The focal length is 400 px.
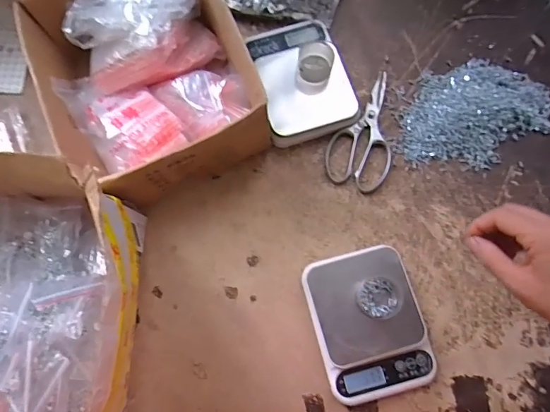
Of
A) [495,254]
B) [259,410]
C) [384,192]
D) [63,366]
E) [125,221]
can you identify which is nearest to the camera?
[495,254]

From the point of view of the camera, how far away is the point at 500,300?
57.4 centimetres

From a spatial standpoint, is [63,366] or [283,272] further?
[283,272]

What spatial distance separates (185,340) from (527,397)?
479mm

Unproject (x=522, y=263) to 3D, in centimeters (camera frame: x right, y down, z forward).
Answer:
(21.9, 5.1, 35.1)

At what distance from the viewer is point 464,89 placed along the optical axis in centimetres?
63.5

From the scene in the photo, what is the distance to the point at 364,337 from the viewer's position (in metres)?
0.53

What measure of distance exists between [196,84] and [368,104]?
0.897ft

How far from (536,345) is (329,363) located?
0.974ft

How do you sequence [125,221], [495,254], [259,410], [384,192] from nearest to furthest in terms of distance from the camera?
[495,254], [125,221], [259,410], [384,192]

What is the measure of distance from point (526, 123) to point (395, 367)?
437 mm

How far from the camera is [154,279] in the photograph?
583 mm

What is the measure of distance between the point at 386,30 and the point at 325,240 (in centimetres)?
38.9

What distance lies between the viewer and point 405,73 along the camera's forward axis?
0.67 meters

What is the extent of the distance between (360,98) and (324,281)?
30.8 centimetres

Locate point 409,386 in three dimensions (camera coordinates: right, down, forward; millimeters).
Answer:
(183, 247, 540)

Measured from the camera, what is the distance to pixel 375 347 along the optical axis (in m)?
0.53

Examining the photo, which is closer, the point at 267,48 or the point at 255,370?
the point at 255,370

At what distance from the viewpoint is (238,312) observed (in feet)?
1.88

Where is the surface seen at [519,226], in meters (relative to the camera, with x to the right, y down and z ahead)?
(0.215, 0.018, 0.348)

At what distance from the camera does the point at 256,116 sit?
20.26 inches

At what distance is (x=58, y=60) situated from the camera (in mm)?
627
